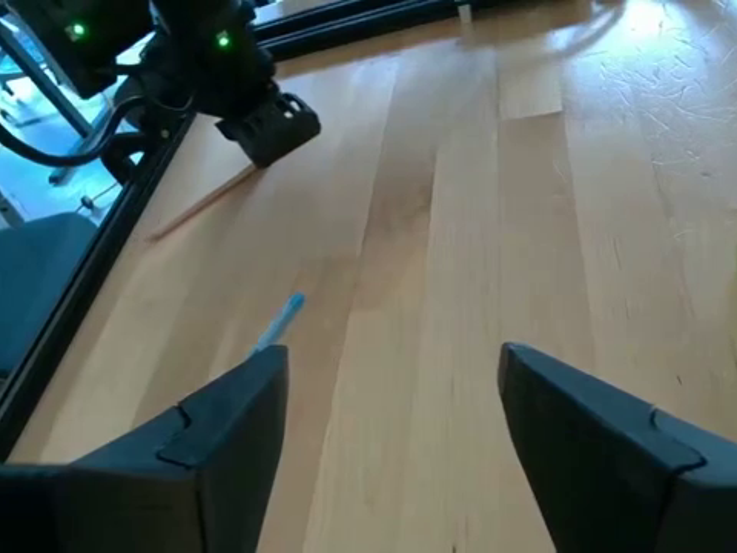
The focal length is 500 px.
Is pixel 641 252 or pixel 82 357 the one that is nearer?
pixel 641 252

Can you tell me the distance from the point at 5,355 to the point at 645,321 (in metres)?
1.18

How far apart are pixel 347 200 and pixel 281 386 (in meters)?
0.32

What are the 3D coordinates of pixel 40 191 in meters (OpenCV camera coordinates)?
(-1.854, -0.483, 2.683)

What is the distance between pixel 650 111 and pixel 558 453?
1.167 feet

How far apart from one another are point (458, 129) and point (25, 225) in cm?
139.3

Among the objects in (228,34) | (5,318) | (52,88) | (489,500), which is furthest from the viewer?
(52,88)

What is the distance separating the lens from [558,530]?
85 mm

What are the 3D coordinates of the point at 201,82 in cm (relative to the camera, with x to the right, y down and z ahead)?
(-11.6, -13.5, 33.9)

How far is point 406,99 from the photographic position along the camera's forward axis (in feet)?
1.53

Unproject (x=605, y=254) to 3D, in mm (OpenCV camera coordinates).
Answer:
(138, -13, 299)

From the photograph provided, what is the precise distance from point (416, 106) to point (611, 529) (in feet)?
1.40

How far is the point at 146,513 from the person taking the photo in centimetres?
4.7

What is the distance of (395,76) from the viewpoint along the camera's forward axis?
1.630ft

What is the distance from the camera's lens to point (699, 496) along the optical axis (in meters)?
0.06

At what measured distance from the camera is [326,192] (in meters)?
0.41

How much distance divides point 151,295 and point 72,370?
82mm

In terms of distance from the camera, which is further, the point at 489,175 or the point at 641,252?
the point at 489,175

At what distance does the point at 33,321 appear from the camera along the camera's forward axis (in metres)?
1.04

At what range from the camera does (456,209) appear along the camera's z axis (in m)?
0.36

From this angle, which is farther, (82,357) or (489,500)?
(82,357)

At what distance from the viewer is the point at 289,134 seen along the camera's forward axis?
0.35 metres

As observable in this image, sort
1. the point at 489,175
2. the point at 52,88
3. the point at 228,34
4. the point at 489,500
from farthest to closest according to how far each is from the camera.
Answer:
the point at 52,88, the point at 489,175, the point at 228,34, the point at 489,500
